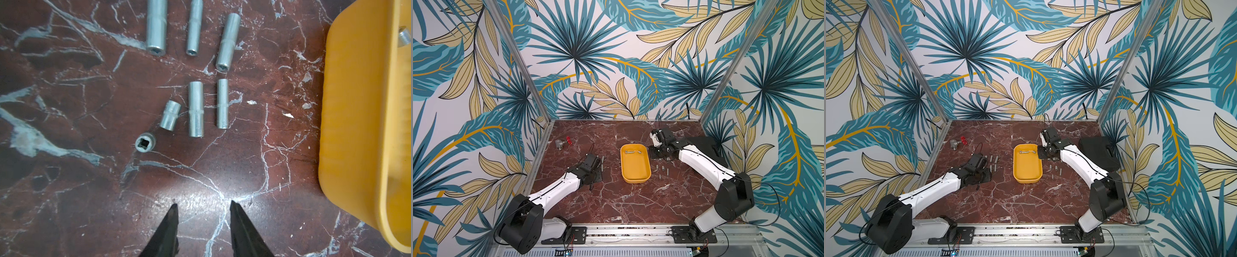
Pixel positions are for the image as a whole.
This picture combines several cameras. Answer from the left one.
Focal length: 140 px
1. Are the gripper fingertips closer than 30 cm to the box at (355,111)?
Yes
